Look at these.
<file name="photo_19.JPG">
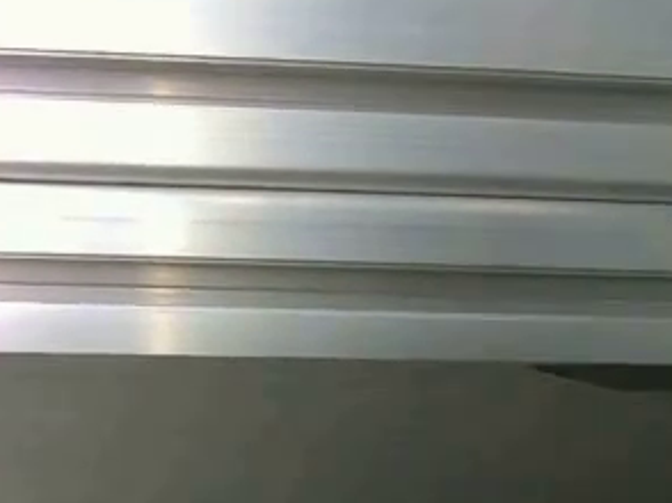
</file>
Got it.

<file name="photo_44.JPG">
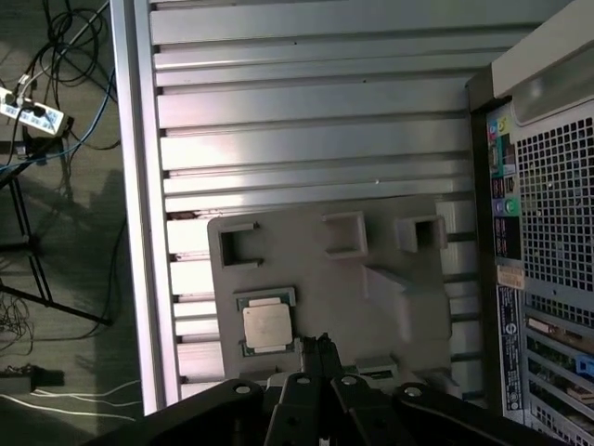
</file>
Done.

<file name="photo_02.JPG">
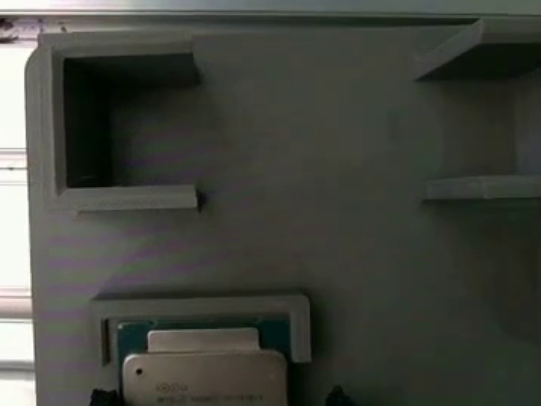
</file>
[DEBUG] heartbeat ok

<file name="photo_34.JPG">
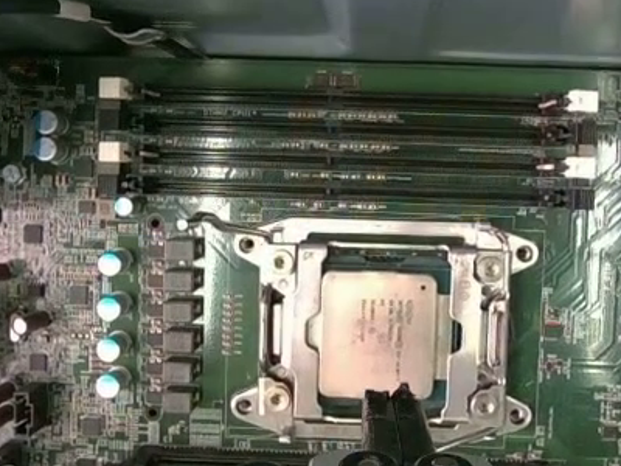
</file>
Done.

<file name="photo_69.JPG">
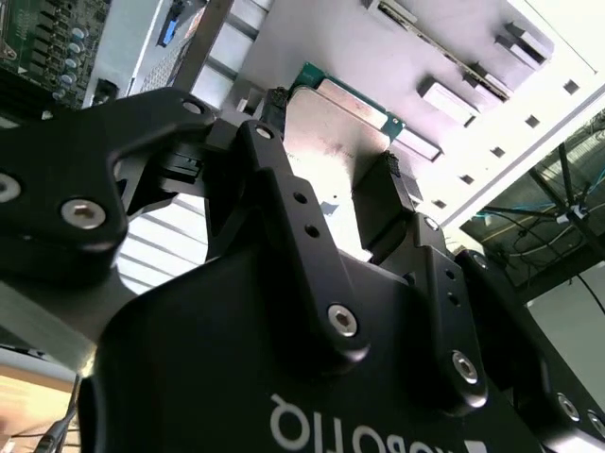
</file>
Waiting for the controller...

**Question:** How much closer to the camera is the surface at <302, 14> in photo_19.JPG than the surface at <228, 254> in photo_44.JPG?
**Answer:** 5.0 inches

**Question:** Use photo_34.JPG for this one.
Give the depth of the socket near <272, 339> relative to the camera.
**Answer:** around 8.4 inches

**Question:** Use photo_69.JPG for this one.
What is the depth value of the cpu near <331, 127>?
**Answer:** around 5.8 inches

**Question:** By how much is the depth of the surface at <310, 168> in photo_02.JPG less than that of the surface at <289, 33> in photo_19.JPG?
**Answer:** 1.2 inches

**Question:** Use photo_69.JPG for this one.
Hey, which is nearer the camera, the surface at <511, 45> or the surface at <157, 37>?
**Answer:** the surface at <157, 37>

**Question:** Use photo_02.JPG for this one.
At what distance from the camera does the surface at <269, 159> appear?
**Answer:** around 6.6 inches

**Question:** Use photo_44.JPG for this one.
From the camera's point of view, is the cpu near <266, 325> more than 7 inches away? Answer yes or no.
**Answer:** yes

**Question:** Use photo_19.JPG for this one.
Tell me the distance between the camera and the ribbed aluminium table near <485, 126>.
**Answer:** around 8.0 inches

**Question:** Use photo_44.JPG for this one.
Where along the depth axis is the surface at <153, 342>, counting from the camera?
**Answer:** around 13.8 inches

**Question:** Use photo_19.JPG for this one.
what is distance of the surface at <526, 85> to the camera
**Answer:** around 7.8 inches

